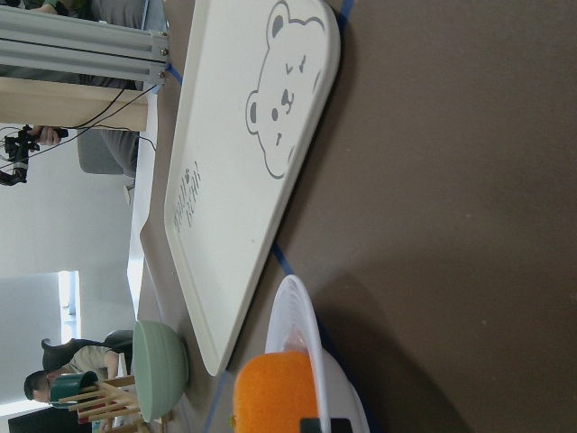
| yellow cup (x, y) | not visible |
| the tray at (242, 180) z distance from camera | 37 cm |
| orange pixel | (275, 391) |
